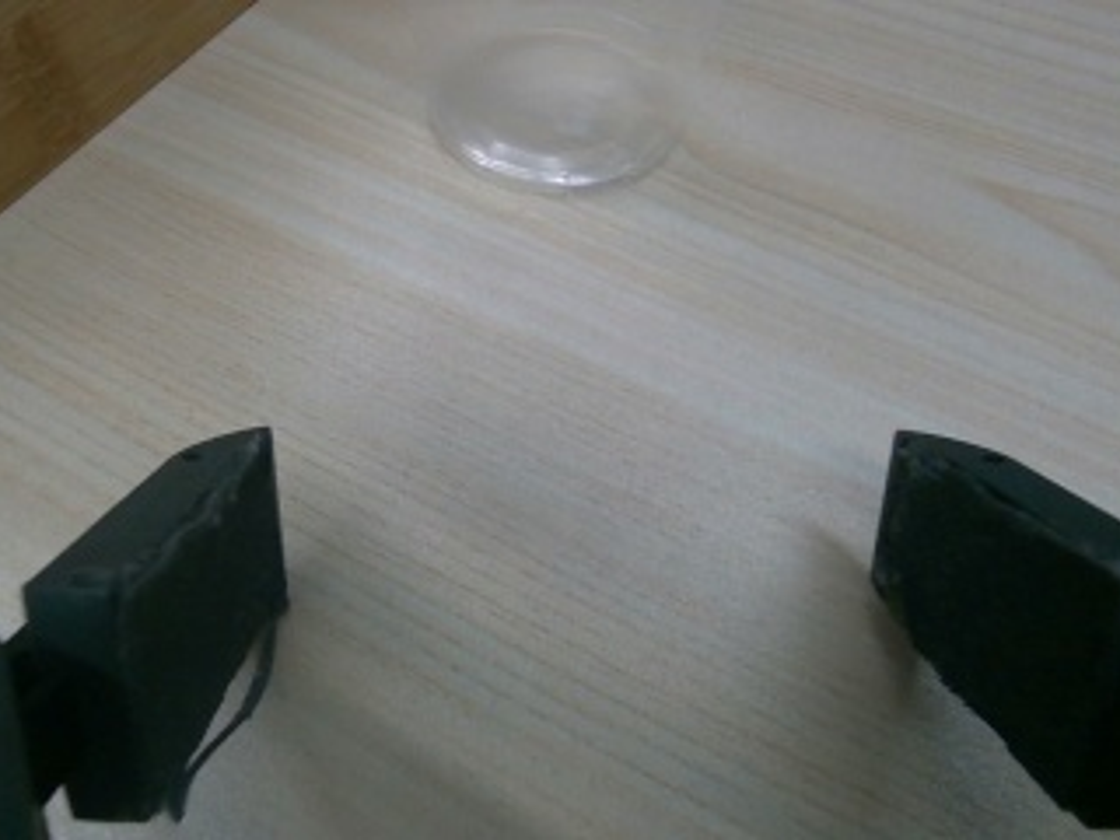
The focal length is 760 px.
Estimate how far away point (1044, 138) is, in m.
0.14
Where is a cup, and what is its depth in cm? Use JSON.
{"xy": [558, 75], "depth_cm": 15.0}
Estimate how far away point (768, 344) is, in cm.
11.8
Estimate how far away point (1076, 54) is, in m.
0.15
